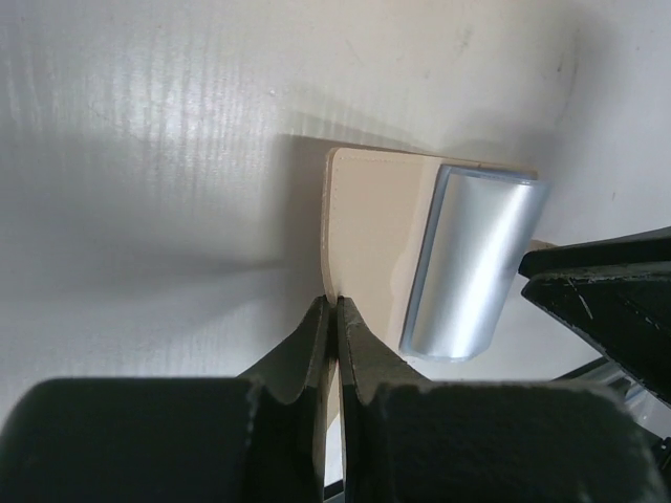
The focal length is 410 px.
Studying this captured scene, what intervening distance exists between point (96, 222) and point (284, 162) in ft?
0.195

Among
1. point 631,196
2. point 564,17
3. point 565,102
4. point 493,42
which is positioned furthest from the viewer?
point 631,196

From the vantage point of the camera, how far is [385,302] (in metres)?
0.180

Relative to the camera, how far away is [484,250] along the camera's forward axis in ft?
0.616

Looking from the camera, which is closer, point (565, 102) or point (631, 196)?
point (565, 102)

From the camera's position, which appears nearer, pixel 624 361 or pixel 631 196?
pixel 624 361

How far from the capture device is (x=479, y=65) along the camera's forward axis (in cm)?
17.7

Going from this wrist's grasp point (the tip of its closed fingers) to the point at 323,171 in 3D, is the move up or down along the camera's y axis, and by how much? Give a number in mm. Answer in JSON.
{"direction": "up", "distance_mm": 48}

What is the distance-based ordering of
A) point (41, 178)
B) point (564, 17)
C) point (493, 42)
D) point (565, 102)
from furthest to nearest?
point (565, 102), point (564, 17), point (493, 42), point (41, 178)

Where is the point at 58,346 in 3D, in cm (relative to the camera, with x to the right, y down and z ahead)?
(-8.1, 2.5, 11.7)

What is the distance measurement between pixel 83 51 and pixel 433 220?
13.9 cm

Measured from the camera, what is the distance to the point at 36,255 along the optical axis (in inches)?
4.19

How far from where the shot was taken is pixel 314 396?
64mm

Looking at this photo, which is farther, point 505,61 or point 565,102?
point 565,102

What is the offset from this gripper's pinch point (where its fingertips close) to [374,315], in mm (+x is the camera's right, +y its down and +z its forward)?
(17, 8, 27)

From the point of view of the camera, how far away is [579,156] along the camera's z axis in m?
0.256

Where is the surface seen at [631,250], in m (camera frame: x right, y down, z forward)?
(0.135, -0.003, 0.187)

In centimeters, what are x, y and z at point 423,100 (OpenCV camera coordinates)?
(3.4, -6.4, 16.5)

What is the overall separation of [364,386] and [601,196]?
296 millimetres

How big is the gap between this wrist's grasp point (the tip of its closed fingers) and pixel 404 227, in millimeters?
46

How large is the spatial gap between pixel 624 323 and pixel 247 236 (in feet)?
0.530

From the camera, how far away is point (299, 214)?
149 mm

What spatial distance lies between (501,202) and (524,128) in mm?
57

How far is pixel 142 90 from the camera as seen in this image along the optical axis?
107 mm

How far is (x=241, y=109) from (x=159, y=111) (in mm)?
24

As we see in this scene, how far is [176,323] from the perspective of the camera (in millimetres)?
136

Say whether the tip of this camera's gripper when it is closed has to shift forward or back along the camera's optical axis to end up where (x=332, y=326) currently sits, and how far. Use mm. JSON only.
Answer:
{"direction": "back", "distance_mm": 27}
